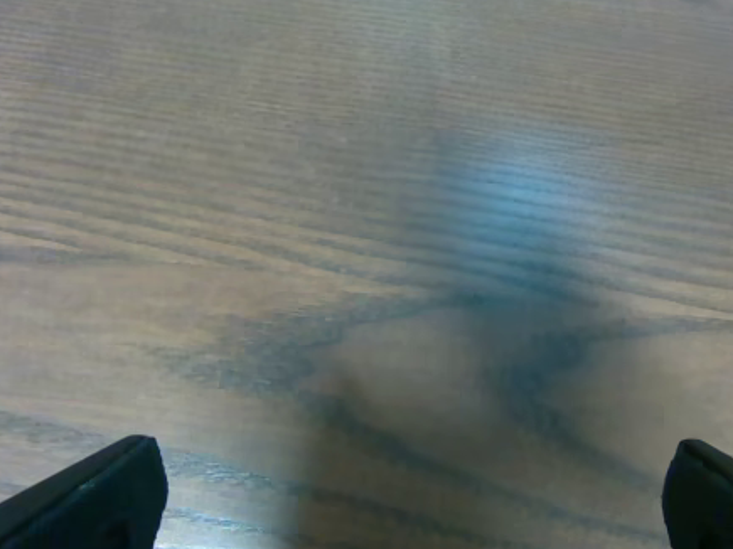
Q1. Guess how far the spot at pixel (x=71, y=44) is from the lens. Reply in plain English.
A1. Close to 0.264 metres.

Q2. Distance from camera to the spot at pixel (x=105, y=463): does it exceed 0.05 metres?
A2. yes

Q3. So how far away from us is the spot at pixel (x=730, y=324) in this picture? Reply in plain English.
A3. Roughly 0.205 metres from the viewpoint.

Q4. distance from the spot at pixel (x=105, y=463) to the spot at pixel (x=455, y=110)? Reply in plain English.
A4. Around 0.209 metres, point to point.

